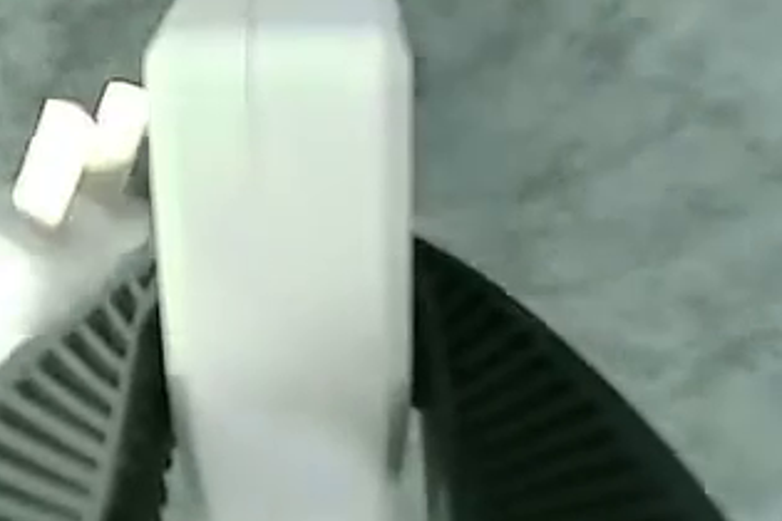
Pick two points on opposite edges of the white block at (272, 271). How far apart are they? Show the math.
Physical size ≈ 2.4 cm
Edges: (157, 271), (410, 271)
Size in pixels = 410 − 157 = 253 px
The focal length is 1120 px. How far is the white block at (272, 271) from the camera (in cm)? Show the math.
Distance from the camera = focal length × physical size / size in pixels = 1120 × 2.4 / 253 = 10.6 cm
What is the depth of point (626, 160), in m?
0.145
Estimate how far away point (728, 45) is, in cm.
14.2
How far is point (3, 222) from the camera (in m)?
0.127
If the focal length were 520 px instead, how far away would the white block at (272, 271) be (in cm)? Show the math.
Distance from the camera = focal length × physical size / size in pixels = 520 × 2.4 / 253 = 4.9 cm
